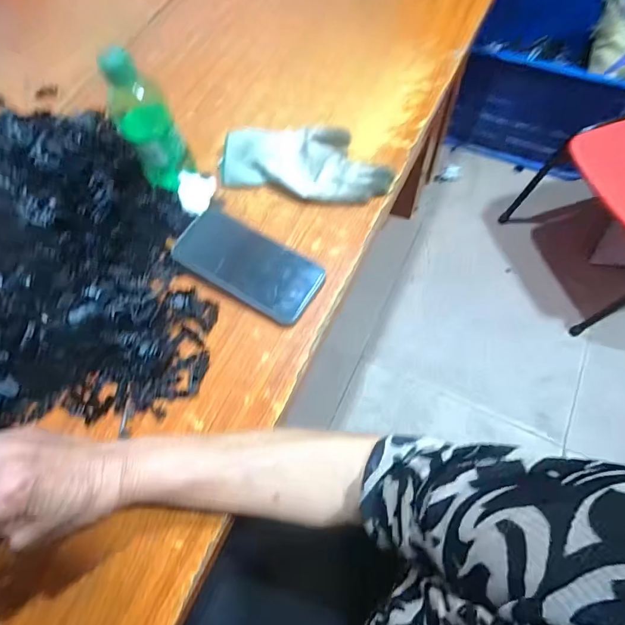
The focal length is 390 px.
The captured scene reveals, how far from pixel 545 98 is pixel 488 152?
199mm

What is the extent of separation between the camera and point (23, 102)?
0.601 m

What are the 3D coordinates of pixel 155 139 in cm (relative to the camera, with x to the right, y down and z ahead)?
(-17.4, -19.2, 43.2)

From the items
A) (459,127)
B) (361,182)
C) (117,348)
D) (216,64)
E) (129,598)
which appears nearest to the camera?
(129,598)

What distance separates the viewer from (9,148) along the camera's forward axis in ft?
1.566

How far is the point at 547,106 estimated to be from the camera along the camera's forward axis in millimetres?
1121

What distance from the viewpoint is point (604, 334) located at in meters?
1.202

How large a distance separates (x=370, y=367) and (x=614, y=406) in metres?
0.792

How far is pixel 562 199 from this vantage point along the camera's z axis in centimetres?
112.4

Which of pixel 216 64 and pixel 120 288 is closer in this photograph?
pixel 120 288

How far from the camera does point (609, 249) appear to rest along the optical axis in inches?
41.38

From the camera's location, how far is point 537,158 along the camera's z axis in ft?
3.973

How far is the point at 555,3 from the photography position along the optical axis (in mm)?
1194

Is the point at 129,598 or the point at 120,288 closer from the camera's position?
the point at 129,598

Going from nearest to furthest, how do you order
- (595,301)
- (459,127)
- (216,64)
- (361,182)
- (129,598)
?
1. (129,598)
2. (361,182)
3. (216,64)
4. (595,301)
5. (459,127)

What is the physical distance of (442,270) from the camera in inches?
45.09

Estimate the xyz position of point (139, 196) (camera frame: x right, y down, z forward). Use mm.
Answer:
(-211, -141, 475)

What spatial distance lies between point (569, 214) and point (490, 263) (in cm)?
25.1

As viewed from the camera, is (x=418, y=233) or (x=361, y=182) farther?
(x=418, y=233)

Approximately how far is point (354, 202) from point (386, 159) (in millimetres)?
82

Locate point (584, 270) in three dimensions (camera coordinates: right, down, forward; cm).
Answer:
(76.9, -11.8, 111.0)

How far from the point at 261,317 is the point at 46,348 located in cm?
21.5

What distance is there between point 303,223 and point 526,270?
90.0 centimetres
